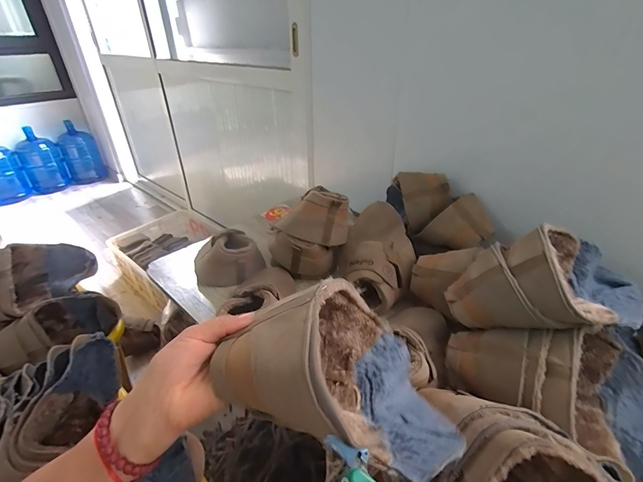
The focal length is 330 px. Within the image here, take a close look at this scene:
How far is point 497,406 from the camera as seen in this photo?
0.401 meters

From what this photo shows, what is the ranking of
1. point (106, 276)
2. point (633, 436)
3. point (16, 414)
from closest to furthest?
point (633, 436), point (16, 414), point (106, 276)

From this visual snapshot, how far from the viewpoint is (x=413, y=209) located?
31.70 inches

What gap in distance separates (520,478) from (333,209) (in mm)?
510

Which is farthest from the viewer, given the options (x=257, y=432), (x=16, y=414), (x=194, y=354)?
(x=257, y=432)

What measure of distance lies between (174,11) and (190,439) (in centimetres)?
218.0

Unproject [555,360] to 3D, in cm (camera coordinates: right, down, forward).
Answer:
(32.6, 16.7, 46.1)

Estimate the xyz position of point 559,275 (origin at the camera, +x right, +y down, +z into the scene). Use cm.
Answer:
(33.2, 4.9, 46.2)

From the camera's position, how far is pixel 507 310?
51.2cm

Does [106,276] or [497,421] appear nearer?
[497,421]

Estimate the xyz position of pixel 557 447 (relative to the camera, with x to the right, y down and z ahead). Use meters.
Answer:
(0.238, 0.209, 0.334)

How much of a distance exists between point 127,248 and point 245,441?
1333mm

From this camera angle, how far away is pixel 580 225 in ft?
2.556

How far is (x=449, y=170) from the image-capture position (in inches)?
41.57

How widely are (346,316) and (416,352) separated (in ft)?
0.644

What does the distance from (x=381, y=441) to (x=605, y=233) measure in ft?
2.619

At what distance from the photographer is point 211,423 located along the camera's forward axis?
1.078 metres

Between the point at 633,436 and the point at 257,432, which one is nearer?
the point at 633,436

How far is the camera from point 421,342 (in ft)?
1.719

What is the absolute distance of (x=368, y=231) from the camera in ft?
2.534

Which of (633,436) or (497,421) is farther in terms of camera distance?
(633,436)

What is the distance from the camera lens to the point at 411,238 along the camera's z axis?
82.4 centimetres

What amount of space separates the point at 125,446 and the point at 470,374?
45.0cm
